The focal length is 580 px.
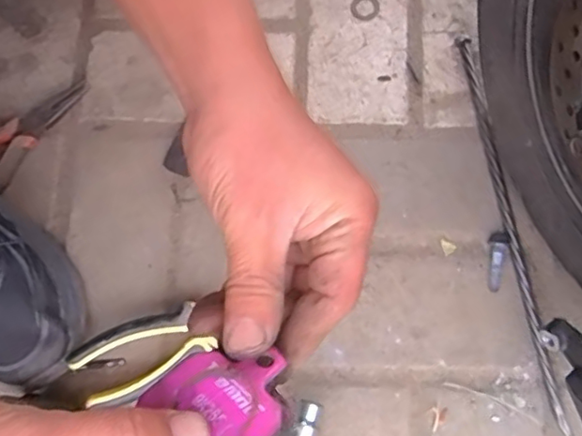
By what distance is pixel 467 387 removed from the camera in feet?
1.446

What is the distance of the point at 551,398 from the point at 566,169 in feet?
0.565

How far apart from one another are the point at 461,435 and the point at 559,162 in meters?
0.214

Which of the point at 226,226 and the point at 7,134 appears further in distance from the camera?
the point at 7,134

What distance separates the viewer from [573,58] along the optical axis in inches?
12.89

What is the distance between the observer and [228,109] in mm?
235

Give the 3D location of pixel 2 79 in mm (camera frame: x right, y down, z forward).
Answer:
(-257, -124, 531)

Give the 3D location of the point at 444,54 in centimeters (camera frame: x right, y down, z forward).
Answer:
(13.4, -14.2, 50.6)

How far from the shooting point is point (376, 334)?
1.504ft

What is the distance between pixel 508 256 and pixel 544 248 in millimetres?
28

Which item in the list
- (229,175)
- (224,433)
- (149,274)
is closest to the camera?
(224,433)

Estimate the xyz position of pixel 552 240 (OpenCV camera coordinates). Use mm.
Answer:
(192, 17, 422)

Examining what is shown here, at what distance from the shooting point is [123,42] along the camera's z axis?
1.747ft

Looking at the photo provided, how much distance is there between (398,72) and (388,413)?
0.286 m

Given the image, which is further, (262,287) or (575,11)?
(575,11)

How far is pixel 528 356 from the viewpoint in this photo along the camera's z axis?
44.0cm

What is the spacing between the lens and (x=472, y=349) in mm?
447

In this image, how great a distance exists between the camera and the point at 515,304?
1.488 feet

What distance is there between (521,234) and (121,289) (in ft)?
1.073

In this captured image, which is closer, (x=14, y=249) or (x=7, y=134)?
(x=14, y=249)

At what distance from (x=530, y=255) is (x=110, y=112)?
1.232ft

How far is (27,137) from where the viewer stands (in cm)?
50.3

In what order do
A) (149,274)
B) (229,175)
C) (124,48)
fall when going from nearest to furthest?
(229,175), (149,274), (124,48)
